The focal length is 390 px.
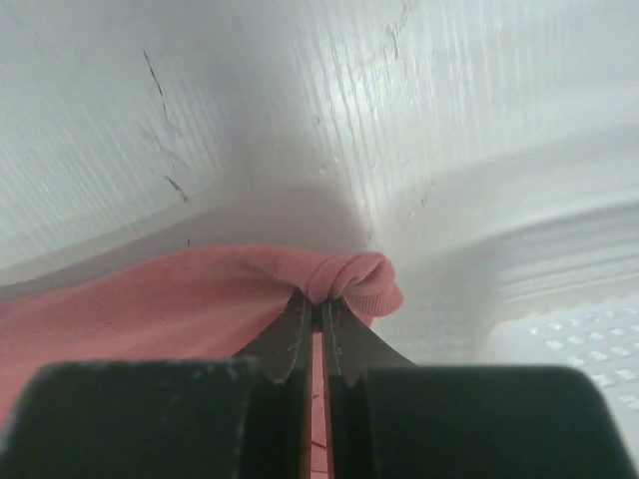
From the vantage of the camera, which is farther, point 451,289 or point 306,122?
point 451,289

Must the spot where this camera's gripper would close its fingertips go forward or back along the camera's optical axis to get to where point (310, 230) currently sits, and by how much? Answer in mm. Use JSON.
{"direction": "forward", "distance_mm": 26}

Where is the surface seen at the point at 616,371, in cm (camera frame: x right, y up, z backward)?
(19.0, -8.7, -24.9)

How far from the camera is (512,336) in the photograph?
22.1 centimetres

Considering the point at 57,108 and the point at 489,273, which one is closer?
the point at 57,108

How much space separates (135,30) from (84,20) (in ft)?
0.054

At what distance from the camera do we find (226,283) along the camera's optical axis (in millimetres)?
167

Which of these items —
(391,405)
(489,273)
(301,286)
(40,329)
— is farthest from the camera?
(489,273)

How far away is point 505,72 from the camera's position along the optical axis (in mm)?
156

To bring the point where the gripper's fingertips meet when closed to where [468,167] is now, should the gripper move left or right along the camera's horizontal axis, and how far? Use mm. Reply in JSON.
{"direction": "right", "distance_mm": 66}

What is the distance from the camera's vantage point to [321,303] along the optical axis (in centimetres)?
12.1

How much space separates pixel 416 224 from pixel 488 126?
0.170 feet

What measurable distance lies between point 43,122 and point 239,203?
7.8 cm

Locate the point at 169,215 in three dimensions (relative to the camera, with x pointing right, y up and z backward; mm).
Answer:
(-66, 10, -164)

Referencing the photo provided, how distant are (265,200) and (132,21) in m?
0.079

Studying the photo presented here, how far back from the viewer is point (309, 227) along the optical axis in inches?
6.88

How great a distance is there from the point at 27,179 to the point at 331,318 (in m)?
0.137

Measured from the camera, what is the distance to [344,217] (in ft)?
0.577

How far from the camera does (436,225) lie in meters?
0.184

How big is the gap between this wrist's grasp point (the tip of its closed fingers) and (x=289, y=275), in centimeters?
1.2

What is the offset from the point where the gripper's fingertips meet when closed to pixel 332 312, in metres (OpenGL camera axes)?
(0.004, -0.003, 0.042)

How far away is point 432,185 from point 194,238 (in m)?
0.108

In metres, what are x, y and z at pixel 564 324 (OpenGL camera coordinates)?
(0.139, -0.050, -0.222)

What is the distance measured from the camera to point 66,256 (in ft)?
0.547

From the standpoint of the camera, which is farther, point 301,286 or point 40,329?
point 40,329

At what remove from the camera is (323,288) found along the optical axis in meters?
0.132

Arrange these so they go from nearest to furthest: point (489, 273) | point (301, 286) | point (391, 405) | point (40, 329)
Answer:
point (391, 405), point (301, 286), point (40, 329), point (489, 273)
